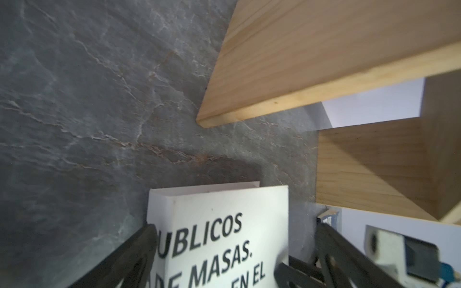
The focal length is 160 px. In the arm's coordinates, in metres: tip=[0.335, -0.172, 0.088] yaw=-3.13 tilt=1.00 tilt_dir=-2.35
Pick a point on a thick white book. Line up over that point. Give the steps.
Thick white book: pixel (221, 225)
Spot straight below the gripper: (198, 223)
Error right in the picture ≈ 0.023 m
Error up in the picture ≈ -0.005 m
Picture right, in the arm's axes = (cos(yaw), sin(yaw)) = (cos(-3.13), sin(-3.13)) = (-1.000, -0.012)
Picture up, in the arm's axes = (-sin(yaw), cos(yaw)) = (0.012, -1.000)
Move = error right × picture right + error up × picture up = 0.023 × (-1.000, -0.012) + (-0.005) × (0.012, -1.000) = (-0.023, 0.005) m
New position = tip + move = (0.335, -0.172) + (-0.023, 0.005) = (0.312, -0.167) m
Length of the move = √((-0.023)² + 0.005²) = 0.024 m
Lined up before the move (within 0.02 m)? 0.024 ≥ 0.02, so no
